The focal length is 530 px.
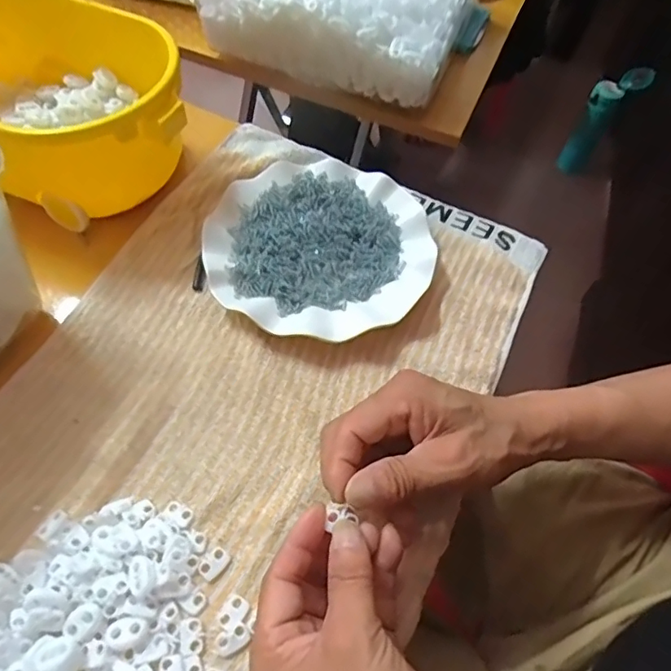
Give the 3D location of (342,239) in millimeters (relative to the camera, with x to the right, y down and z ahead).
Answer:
(6, -80, 446)

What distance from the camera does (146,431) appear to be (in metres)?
0.362

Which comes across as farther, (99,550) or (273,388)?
(273,388)

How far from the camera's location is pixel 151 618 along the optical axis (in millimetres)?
296

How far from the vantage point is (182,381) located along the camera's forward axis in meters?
0.382

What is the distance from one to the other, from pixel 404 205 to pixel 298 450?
0.231 metres

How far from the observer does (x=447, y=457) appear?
0.925 feet

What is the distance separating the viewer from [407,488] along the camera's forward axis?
11.29 inches

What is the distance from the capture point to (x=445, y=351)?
409 mm

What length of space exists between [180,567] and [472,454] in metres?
0.181

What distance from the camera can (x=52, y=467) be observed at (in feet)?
1.131

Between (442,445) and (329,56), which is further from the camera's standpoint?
(329,56)

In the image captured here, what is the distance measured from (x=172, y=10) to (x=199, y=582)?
0.660 metres

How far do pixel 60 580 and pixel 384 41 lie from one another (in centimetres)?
51.5

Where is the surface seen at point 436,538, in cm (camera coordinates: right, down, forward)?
(6.4, 12.9, 33.8)

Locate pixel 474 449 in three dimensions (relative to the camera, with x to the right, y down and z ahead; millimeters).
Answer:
(74, 61, 285)

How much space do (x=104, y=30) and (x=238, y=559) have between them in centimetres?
44.9

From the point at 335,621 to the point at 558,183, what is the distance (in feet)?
4.034

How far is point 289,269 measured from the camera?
0.427 meters

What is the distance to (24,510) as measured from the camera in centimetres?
32.9

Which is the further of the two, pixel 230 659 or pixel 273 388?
pixel 273 388

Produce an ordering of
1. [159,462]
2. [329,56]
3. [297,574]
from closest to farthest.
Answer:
[297,574] < [159,462] < [329,56]

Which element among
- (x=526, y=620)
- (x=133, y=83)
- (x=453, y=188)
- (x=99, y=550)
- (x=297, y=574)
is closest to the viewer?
(x=297, y=574)
